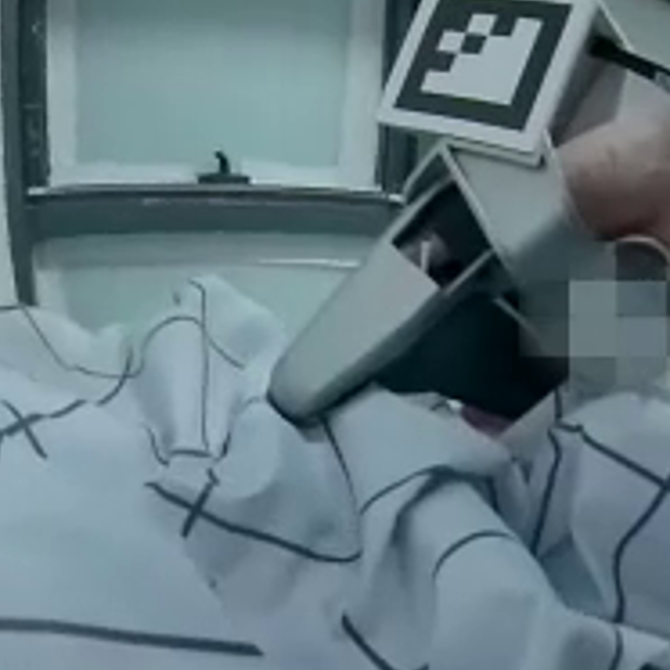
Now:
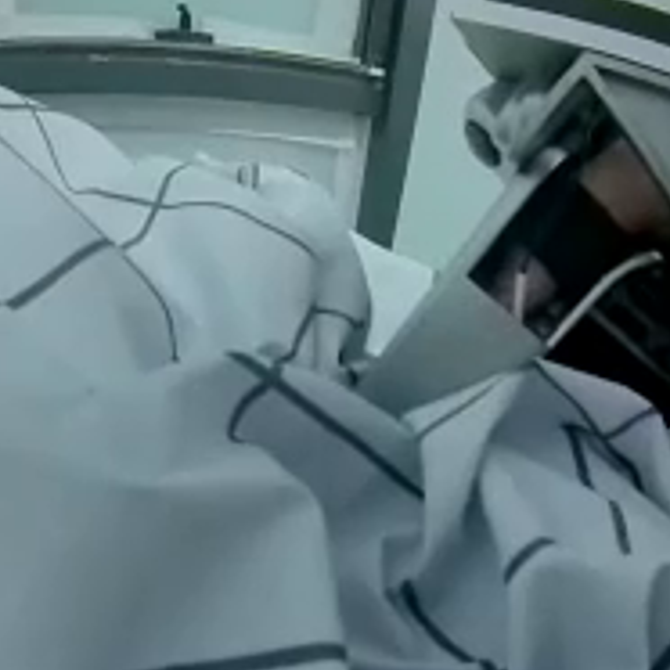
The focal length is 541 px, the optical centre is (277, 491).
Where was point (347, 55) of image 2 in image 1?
[370, 185]
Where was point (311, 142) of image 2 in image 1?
[335, 264]
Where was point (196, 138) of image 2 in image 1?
[238, 268]
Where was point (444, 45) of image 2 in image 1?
hidden
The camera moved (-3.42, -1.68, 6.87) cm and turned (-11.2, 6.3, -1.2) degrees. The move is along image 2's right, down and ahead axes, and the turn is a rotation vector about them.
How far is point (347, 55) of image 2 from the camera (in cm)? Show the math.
Match in image 1: (370, 185)
Lens distortion: too large to triangulate
Estimated depth ≈ 98.1 cm
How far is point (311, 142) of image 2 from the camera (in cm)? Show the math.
Match in image 1: (335, 264)
Lens distortion: too large to triangulate
Estimated depth ≈ 106.0 cm
